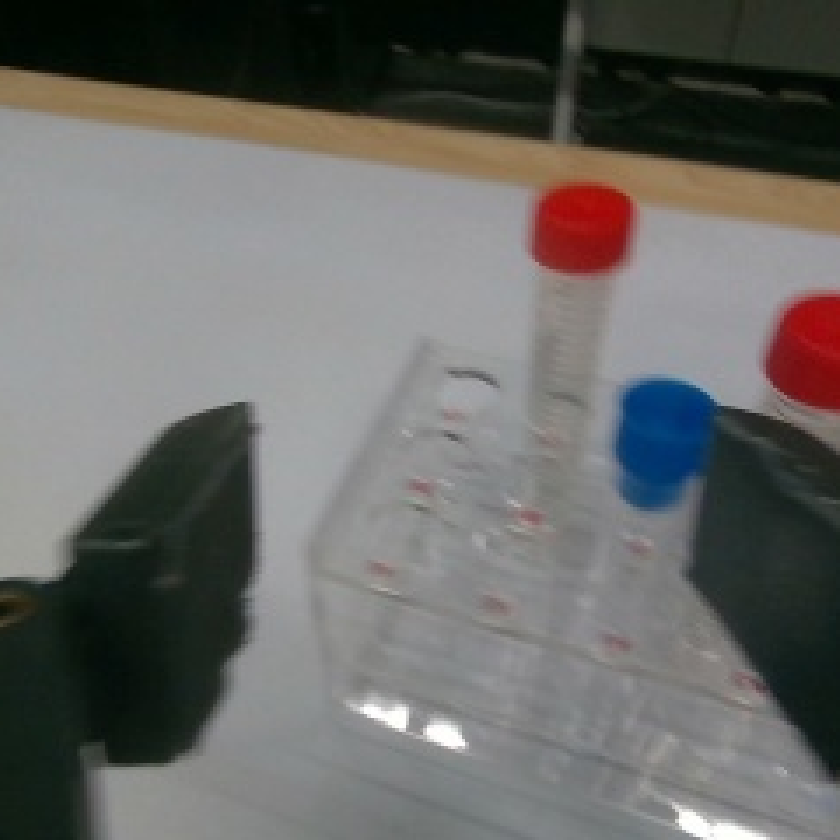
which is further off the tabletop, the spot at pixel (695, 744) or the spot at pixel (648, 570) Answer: the spot at pixel (648, 570)
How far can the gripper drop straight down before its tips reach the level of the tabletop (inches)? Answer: 4.7 inches
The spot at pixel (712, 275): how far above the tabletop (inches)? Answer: 0.0 inches
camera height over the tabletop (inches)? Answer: 8.1 inches
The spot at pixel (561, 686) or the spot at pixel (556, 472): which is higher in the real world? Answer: the spot at pixel (556, 472)
